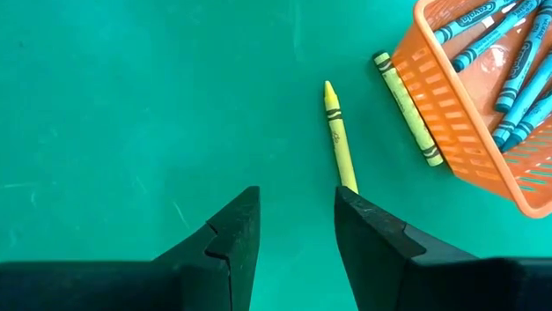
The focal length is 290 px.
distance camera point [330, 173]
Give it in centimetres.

17.8cm or so.

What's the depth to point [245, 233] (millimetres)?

Looks like 72mm.

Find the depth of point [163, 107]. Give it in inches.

Point [163, 107] sits about 6.7in away.

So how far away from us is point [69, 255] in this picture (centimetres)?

Point [69, 255] sits about 16.4cm away.

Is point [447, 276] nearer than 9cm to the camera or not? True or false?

True.

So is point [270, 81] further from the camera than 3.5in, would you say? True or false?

True.

